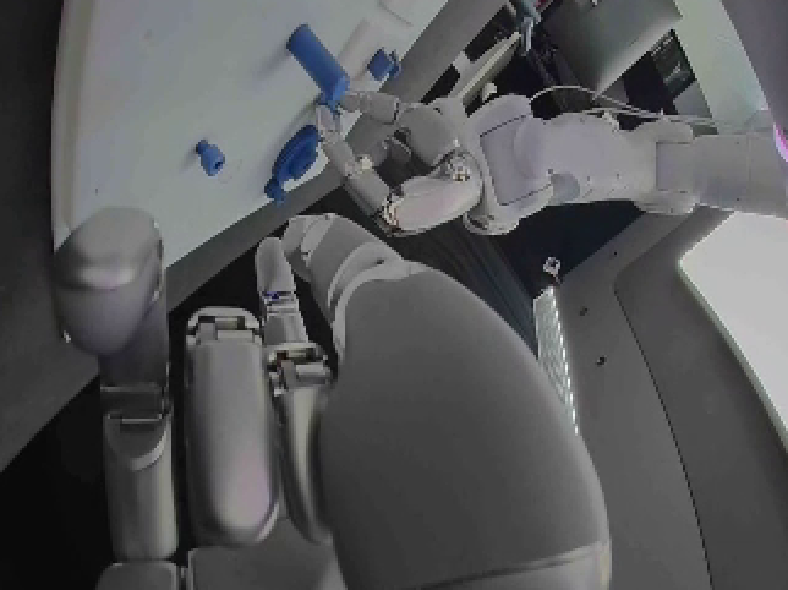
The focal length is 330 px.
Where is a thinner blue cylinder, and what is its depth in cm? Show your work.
Location: (314, 57)
Endpoints: (296, 31), (342, 95)
Size in pixels = sqrt((342 - 296)**2 + (95 - 31)**2) = 79 px
Real size ~ 4.0 cm
Distance = focal length * real size / size in pixels = 330 * 4.0 / 79 = 16.7 cm
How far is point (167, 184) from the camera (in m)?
0.161
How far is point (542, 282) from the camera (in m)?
3.257
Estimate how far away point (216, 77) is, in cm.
13.3
